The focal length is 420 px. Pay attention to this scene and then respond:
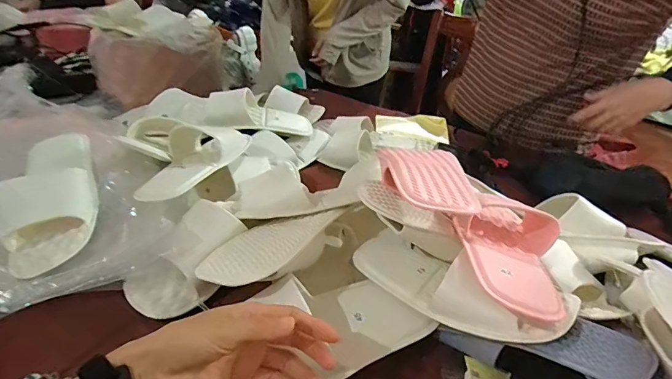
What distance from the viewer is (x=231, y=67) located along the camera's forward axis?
185.6cm

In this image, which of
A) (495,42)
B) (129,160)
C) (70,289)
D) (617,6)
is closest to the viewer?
(70,289)

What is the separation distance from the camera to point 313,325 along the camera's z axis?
351 millimetres

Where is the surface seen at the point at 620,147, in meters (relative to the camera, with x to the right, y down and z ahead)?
(0.830, -0.123, 1.214)

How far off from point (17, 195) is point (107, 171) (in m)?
0.11

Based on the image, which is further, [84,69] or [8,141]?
[84,69]

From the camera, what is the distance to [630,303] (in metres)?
0.44

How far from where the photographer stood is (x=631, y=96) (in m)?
0.76

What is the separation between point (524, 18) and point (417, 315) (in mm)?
741

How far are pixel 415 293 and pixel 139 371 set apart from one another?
27.2 centimetres

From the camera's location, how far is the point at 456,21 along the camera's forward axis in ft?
5.41

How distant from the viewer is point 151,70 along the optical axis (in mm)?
991

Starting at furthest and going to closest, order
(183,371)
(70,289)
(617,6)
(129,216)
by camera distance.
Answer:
(617,6), (129,216), (70,289), (183,371)

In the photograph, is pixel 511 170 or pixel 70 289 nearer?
pixel 70 289

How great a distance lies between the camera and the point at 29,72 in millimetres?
1114

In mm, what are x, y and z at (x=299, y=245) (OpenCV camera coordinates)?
(-38, 58, 433)

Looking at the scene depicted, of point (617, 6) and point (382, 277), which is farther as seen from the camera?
point (617, 6)

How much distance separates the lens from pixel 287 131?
816 mm

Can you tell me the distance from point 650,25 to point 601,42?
0.282 ft

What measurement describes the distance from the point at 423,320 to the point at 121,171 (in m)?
0.44

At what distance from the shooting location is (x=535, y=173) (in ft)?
2.60

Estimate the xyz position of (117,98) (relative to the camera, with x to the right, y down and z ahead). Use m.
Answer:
(-0.551, -0.229, 1.051)

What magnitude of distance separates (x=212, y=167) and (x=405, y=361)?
35.0 centimetres
